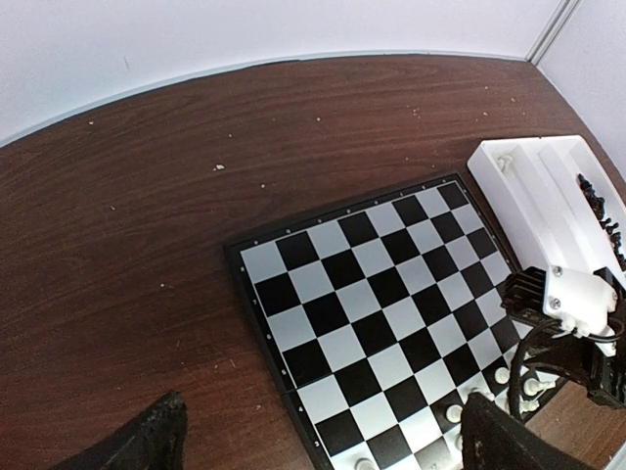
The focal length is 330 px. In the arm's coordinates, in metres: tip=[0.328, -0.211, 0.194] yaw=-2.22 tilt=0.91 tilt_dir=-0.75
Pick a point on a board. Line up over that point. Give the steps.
Board: pixel (370, 296)
Spot straight below the gripper: (296, 406)
Gap right in the image ≈ 0.062 m
Gap up in the image ≈ 0.096 m
Image right, in the arm's axes = (cos(yaw), sin(yaw)) = (cos(-2.22), sin(-2.22)) = (-0.605, -0.797)
Image up, in the arm's axes = (-sin(yaw), cos(yaw)) = (0.797, -0.605)
Move = gap right · image right + gap up · image up = 0.062 · (-0.605, -0.797) + 0.096 · (0.797, -0.605) = (0.039, -0.107) m
New position = tip + move = (0.328, -0.211) + (0.039, -0.107) = (0.367, -0.318) m
Distance to move = √(0.039² + (-0.107)²) = 0.114 m
Lined up before moving (within 0.02 m)? 0.114 ≥ 0.02, so no
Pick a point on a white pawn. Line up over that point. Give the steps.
White pawn: pixel (453, 413)
Spot straight below the gripper: (296, 406)
Gap right in the image ≈ 0.135 m
Gap up in the image ≈ -0.013 m
Image right, in the arm's axes = (cos(yaw), sin(yaw)) = (cos(-2.22), sin(-2.22)) = (-0.605, -0.797)
Image up, in the arm's axes = (-sin(yaw), cos(yaw)) = (0.797, -0.605)
Move = gap right · image right + gap up · image up = 0.135 · (-0.605, -0.797) + (-0.013) · (0.797, -0.605) = (-0.092, -0.100) m
New position = tip + move = (0.328, -0.211) + (-0.092, -0.100) = (0.236, -0.311) m
Distance to move = √((-0.092)² + (-0.100)²) = 0.136 m
Lined up before moving (within 0.02 m)? 0.136 ≥ 0.02, so no
